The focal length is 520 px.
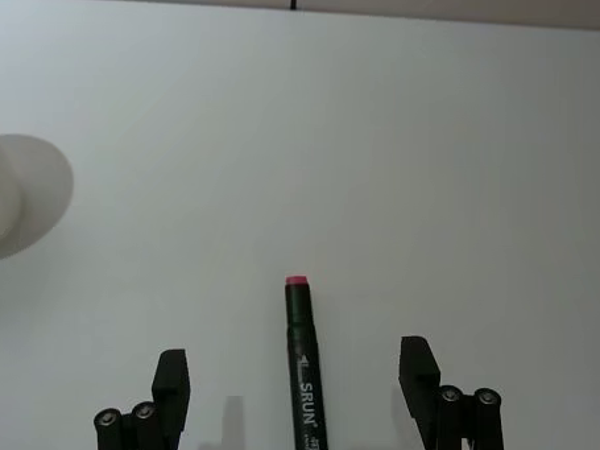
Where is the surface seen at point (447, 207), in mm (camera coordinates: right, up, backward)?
(101, 12, -359)

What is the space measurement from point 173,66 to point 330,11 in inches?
5.51

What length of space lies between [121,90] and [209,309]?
0.185m

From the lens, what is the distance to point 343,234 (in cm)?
34.1

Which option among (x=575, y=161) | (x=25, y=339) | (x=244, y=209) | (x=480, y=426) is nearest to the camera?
(x=480, y=426)

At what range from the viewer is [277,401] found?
291 millimetres

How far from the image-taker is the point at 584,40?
444mm

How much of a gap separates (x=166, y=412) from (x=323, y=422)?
0.139 metres

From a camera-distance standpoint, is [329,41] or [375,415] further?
[329,41]

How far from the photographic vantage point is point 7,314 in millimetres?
287

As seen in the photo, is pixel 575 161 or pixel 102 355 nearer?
pixel 102 355

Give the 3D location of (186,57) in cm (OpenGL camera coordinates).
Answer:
(-9.0, 13.3, -40.3)

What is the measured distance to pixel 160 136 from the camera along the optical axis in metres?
0.362

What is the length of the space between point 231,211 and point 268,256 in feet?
0.129

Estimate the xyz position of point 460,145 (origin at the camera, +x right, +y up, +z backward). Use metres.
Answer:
(0.118, 0.059, -0.385)

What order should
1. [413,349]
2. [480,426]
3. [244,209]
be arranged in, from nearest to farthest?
[480,426]
[413,349]
[244,209]

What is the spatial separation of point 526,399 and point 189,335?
202 mm

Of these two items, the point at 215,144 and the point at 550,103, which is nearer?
the point at 215,144

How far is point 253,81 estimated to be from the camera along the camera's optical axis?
15.63 inches

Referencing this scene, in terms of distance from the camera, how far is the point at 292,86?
39.8 centimetres

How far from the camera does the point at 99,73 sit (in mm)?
386

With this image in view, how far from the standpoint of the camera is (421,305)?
327 millimetres

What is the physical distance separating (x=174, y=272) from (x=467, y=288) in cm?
18.4
